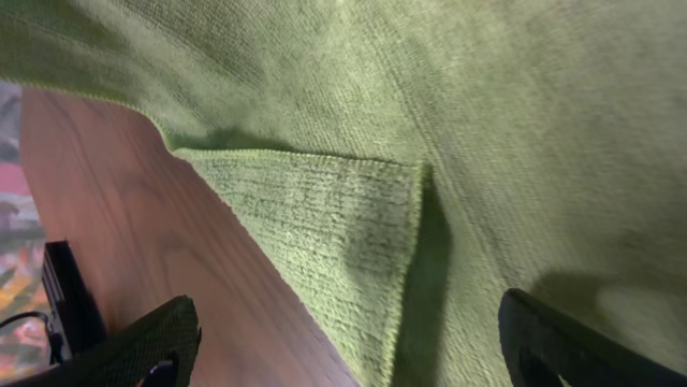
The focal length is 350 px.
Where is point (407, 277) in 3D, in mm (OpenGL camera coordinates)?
(23, -30, -121)

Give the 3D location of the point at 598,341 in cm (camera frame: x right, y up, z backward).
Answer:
(4.8, -2.8, -6.5)

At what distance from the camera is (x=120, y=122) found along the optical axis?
31.1 cm

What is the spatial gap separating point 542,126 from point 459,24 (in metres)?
0.04

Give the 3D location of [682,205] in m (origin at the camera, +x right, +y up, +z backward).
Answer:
(0.081, -0.003, -0.082)

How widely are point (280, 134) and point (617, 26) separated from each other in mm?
126

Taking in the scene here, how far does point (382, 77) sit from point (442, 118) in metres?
0.03

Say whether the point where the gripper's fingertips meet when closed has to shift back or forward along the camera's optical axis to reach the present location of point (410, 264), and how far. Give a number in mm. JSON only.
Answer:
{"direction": "forward", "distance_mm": 26}

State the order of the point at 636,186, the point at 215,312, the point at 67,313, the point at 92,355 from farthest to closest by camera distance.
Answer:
1. the point at 67,313
2. the point at 215,312
3. the point at 636,186
4. the point at 92,355

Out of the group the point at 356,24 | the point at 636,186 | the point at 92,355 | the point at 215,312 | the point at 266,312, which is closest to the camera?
the point at 92,355

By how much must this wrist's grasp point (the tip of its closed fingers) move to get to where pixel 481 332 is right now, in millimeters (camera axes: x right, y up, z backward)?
(46, -11, -18)

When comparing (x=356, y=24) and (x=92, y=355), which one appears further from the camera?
(x=356, y=24)

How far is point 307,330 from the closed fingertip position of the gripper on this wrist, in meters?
0.08

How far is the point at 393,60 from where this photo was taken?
126 millimetres

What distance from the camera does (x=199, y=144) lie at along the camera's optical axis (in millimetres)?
198

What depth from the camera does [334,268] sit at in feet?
0.44

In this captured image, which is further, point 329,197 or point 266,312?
point 266,312

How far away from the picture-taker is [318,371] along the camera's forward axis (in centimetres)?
16.0

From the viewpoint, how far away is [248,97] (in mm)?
172

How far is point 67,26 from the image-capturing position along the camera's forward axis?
0.14 metres

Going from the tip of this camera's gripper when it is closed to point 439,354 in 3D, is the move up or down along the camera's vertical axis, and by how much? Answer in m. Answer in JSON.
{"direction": "down", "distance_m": 0.022}

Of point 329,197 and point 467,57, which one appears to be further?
point 329,197

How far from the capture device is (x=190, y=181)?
0.761ft

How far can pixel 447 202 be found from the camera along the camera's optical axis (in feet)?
0.38

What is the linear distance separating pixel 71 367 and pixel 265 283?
125 millimetres

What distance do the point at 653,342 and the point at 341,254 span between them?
0.297ft

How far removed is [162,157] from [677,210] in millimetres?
278
